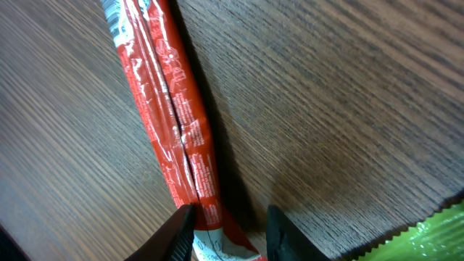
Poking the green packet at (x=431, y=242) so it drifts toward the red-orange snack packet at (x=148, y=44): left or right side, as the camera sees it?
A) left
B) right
B)
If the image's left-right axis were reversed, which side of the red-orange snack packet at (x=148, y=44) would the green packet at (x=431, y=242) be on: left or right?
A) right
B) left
B)
